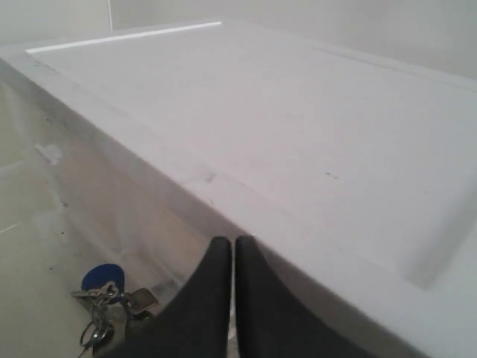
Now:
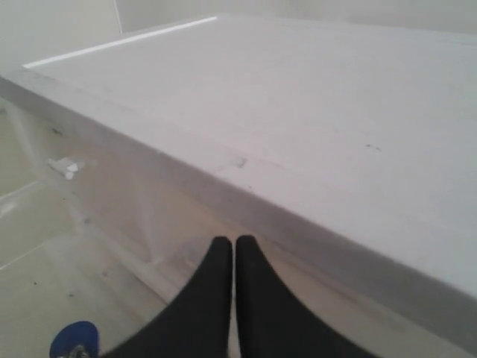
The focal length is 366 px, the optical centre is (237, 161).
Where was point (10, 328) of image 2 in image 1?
out of view
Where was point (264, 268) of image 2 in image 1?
on the gripper
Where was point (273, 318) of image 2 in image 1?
on the gripper
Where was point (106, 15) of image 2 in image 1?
out of view
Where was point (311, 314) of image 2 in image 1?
on the gripper
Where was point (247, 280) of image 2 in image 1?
on the gripper
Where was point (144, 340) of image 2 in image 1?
on the gripper
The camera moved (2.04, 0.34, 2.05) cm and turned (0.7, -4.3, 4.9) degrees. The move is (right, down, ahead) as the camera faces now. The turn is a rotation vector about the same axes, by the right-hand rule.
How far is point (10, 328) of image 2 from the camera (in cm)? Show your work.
Same point in image 1: out of view, so can't triangulate
Depth by eye ≈ 35.7 cm
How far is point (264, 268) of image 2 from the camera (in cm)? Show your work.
Same point in image 1: it moves with the camera, so can't triangulate
Depth by eye ≈ 9.3 cm
